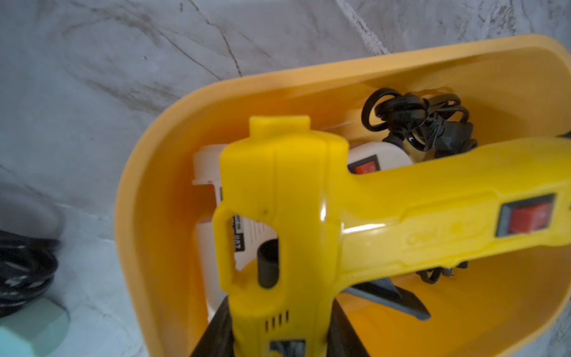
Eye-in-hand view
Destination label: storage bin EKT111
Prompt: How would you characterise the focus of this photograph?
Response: Somewhat soft and blurry.

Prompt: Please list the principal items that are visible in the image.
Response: The image shows a yellow tool-like object with a red switch, a yellow-orange container, white items, black cables and a pale green object.

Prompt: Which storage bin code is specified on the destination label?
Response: The specified storage bin code is EKT111.

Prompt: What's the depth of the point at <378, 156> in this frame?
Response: 10.4 centimeters

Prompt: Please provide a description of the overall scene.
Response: A yellow tool-like object with a red switch is close to the camera, above a yellow-orange container. The container holds white items and bundled black cables, and it rests on a pale, marble-patterned surface. Further black cable and a pale green object are visible at the left edge.

